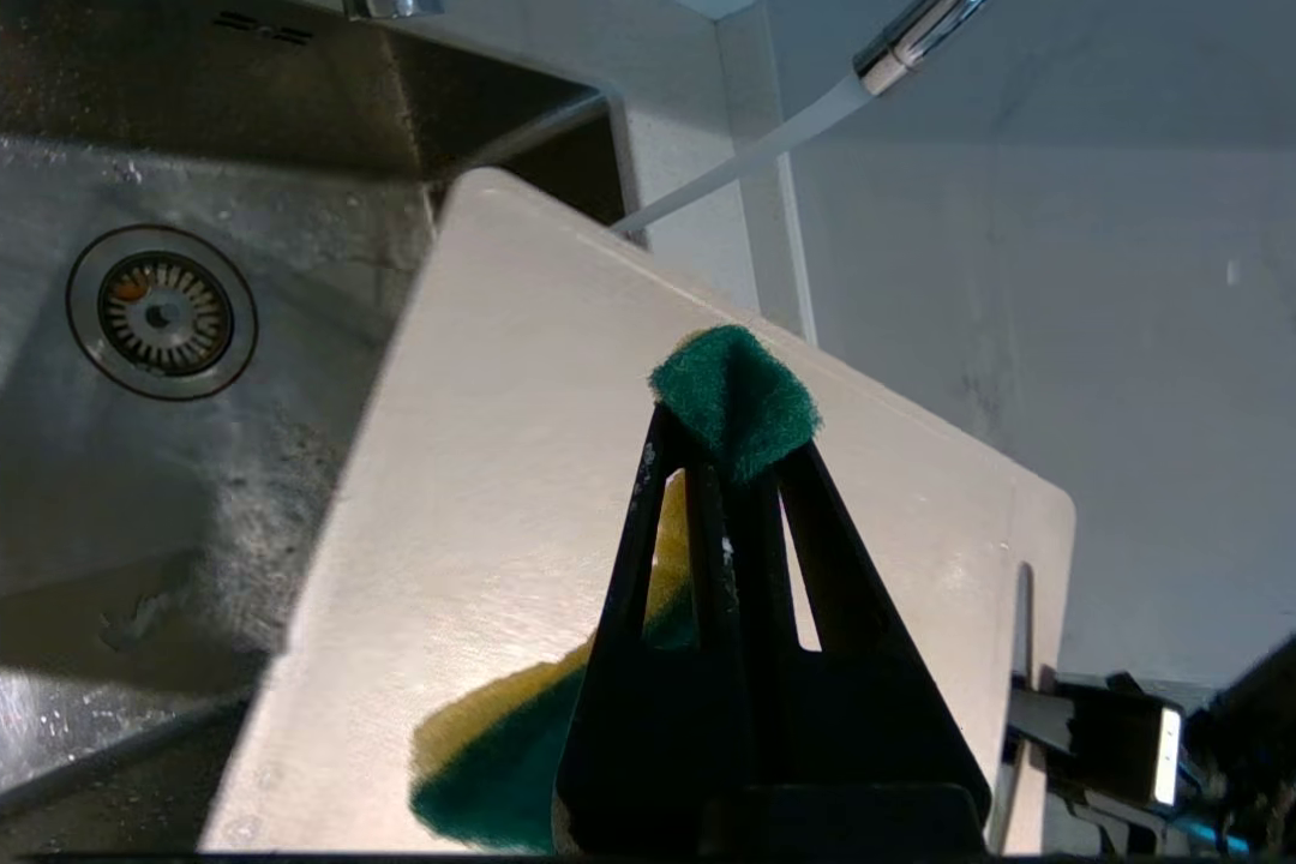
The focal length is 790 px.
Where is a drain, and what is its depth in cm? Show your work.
Position in the image: (160, 304)
Edge pixels: (162, 227), (162, 397)
Apparent span = 397 - 227 = 170 px
Actual span ≈ 11.5 cm
Distance from the camera = focal length × actual span / apparent span = 790 × 11.5 / 170 = 53.4 cm
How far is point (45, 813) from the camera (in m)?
0.418
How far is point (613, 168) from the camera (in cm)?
59.4
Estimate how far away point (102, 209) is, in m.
0.495
